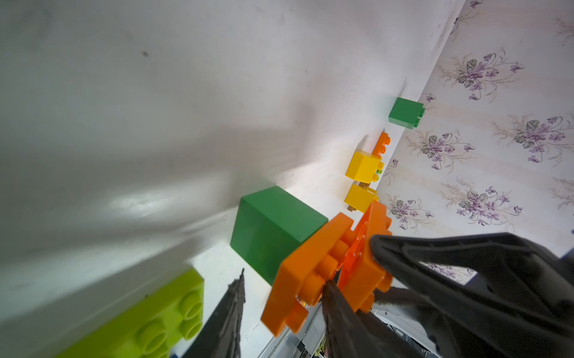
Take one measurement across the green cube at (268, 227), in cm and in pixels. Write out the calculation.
Real span ≈ 4.3 cm
Edge pixels: (243, 258), (295, 197)
Span in pixels = √((295 - 243)² + (258 - 197)²) = 80 px
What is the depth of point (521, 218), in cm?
58.3
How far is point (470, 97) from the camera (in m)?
0.596
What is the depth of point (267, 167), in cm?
11.2
